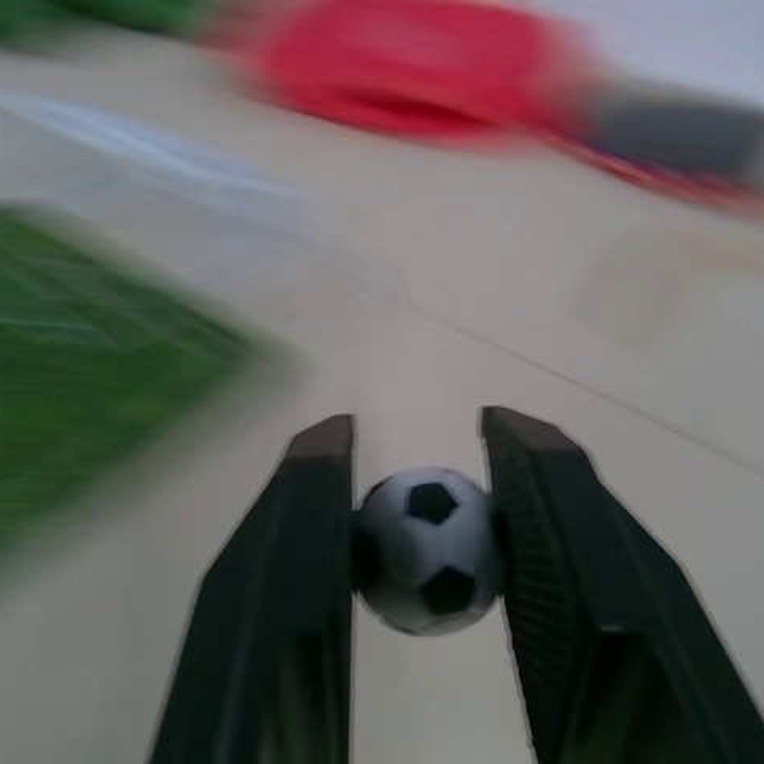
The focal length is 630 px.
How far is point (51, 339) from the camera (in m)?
0.215
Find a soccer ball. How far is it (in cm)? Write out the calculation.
Location: (428, 546)
Endpoints: (428, 467), (428, 635)
Apparent span = 635 − 467 = 168 px
Real span ≈ 2.1 cm
Depth = focal length × real span ÷ apparent span = 630 × 2.1 ÷ 168 = 7.9 cm
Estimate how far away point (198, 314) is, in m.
0.230
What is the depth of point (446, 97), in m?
0.397
